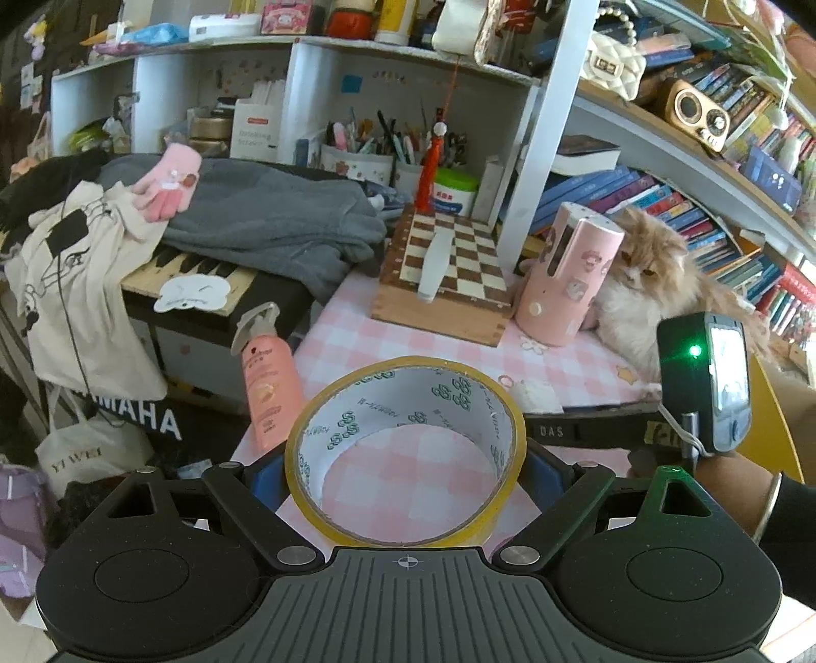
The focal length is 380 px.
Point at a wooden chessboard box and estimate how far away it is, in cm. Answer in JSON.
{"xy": [472, 307], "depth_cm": 39.4}
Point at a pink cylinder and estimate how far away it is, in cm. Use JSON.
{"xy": [565, 279], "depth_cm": 39.7}
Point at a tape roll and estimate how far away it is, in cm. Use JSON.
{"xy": [406, 390], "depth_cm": 15.2}
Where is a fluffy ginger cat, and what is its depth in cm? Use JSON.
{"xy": [656, 281], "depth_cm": 44.6}
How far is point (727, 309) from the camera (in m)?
0.417
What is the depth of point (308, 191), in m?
0.472
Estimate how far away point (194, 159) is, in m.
0.457
